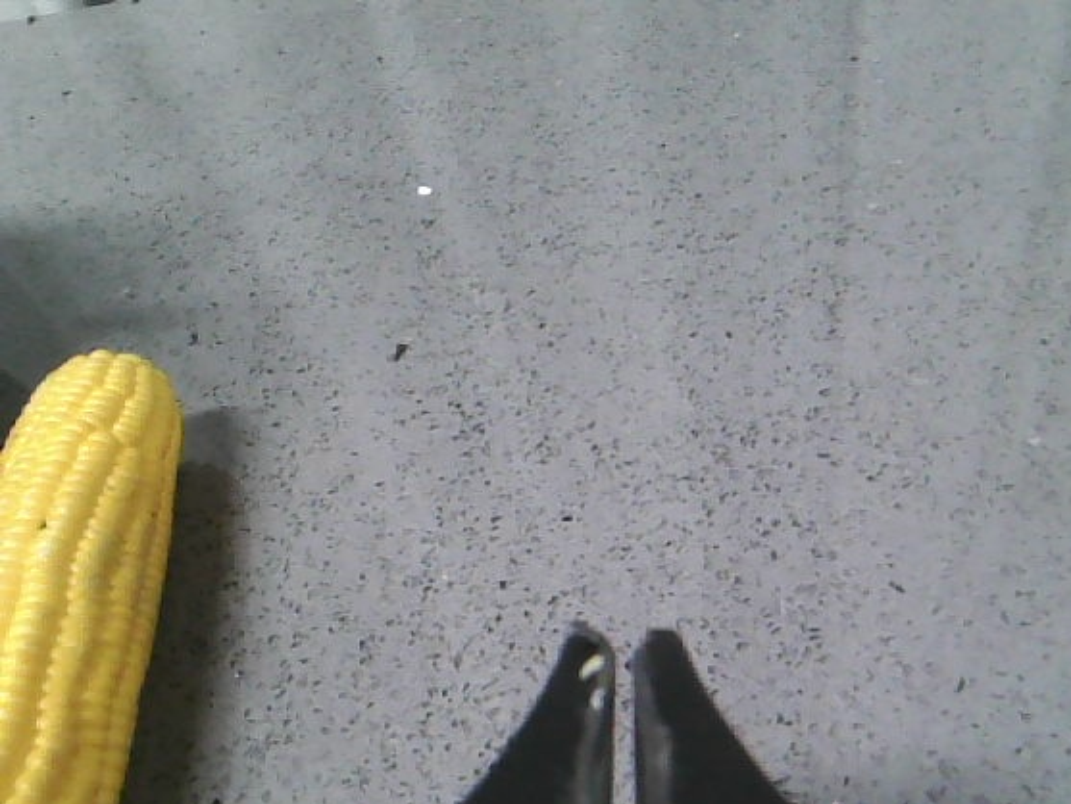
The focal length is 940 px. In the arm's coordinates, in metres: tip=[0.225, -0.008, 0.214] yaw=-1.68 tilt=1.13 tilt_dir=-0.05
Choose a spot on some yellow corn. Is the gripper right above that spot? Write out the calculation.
Yellow corn: pixel (91, 451)
Where the gripper would land: below the image
Error right in the image ≈ -0.143 m
Error up in the image ≈ 0.114 m
Image right, in the arm's axes = (cos(yaw), sin(yaw)) = (cos(-1.68), sin(-1.68)) = (-0.109, -0.994)
Image up, in the arm's axes = (-sin(yaw), cos(yaw)) = (0.994, -0.109)
Move = error right × image right + error up × image up = -0.143 × (-0.109, -0.994) + 0.114 × (0.994, -0.109) = (0.129, 0.130) m
Target = tip + move = (0.225, -0.008) + (0.129, 0.130) = (0.354, 0.122) m
Length of the move = √(0.129² + 0.130²) = 0.183 m
Lined up (within 0.02 m)? 0.183 ≥ 0.02, so no
